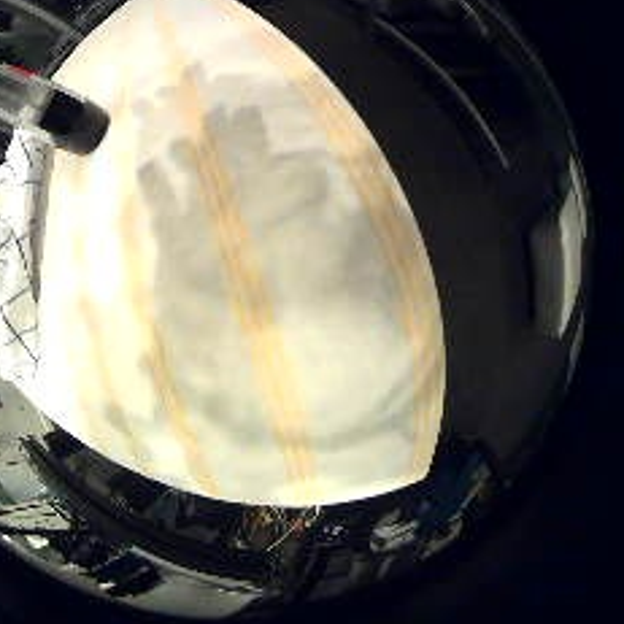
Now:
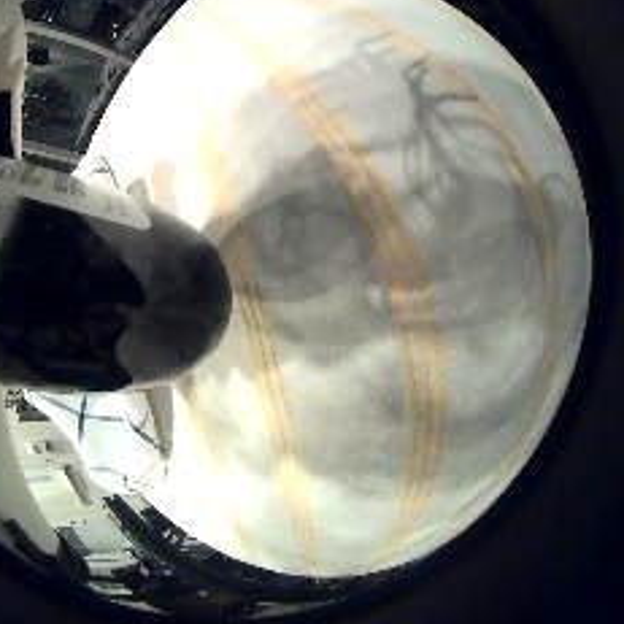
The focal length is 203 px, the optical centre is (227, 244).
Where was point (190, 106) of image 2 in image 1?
[89, 78]
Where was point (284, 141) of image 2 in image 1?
[108, 88]
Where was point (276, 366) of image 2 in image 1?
[80, 172]
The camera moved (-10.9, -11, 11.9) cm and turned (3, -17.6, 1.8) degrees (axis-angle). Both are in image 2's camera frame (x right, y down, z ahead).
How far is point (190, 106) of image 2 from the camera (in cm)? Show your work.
Match in image 1: (89, 78)
Lens distortion: too large to triangulate
Estimated depth ≈ 15.9 cm
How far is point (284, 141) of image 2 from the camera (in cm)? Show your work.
Match in image 1: (108, 88)
Lens distortion: too large to triangulate
Estimated depth ≈ 9.5 cm
